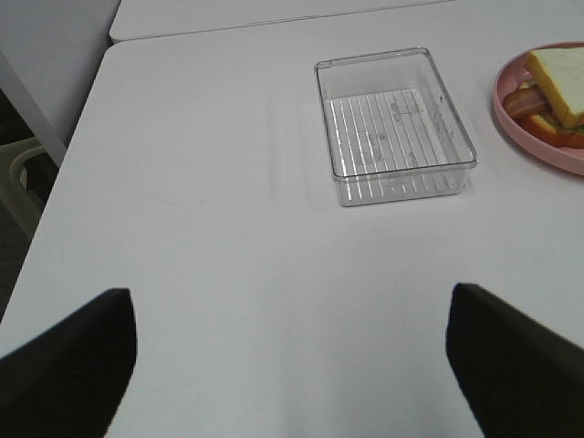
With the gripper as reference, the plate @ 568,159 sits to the right.
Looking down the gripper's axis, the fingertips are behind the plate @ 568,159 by 12.1 inches.
